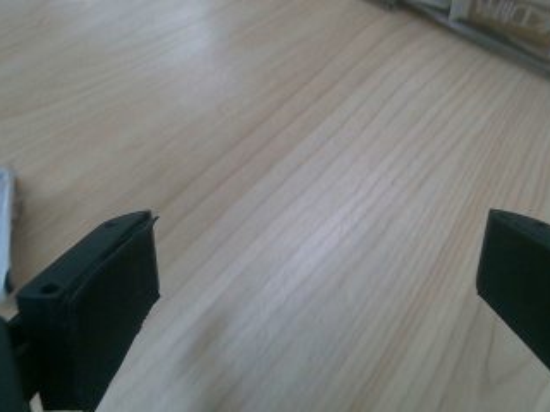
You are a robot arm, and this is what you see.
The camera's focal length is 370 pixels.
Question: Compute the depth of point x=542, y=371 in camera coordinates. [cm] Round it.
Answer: 12cm

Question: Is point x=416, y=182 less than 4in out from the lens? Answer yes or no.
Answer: no

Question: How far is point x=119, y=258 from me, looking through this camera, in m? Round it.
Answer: 0.08m

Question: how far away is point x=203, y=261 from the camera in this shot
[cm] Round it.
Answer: 14cm

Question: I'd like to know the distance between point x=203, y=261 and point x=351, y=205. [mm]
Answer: 64mm

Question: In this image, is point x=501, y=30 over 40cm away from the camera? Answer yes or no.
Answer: no

